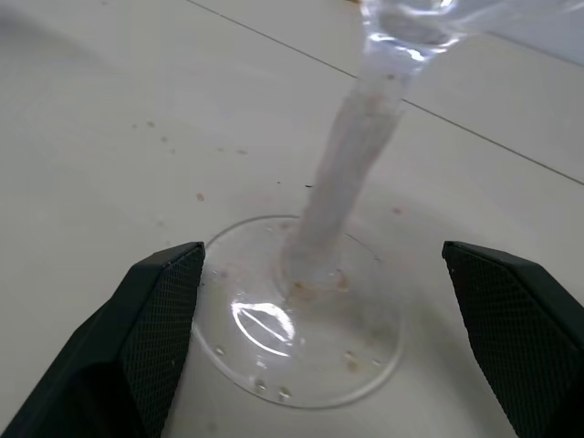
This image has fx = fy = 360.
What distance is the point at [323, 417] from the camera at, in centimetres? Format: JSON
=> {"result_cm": 9.5}
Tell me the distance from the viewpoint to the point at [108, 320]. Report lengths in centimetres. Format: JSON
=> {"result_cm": 6.2}
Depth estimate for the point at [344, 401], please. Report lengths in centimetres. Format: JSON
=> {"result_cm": 10.0}
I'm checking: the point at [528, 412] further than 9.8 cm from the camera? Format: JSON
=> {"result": false}
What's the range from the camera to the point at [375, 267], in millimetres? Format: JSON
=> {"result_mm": 131}
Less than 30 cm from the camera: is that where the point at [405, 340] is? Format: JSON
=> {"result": true}
